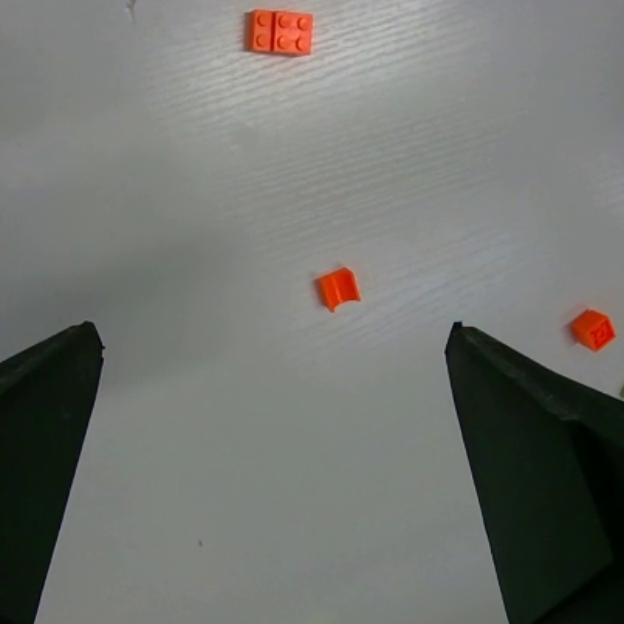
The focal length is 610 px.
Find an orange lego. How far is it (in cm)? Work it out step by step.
Position in the image: (593, 329)
Edge pixels: (582, 315), (605, 344)
Span in pixels = √((605 - 582)² + (344 - 315)²) = 37 px
Real span ≈ 2.1 cm
Depth = focal length · real span / span in pixels = 610 · 2.1 / 37 = 34.6 cm
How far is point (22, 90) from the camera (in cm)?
23.3
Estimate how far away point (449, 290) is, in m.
0.317
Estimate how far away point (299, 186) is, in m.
0.277
